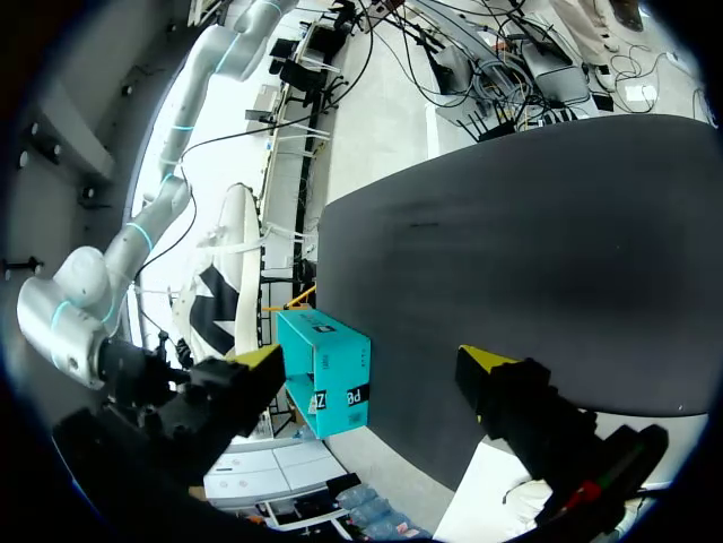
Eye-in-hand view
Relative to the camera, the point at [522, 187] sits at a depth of 28.4 centimeters.
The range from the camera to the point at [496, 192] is 32.3 centimeters.
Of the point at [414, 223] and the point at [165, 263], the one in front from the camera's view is the point at [414, 223].
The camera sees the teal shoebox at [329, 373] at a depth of 52.5 centimeters.
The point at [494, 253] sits 33.0 centimeters from the camera.
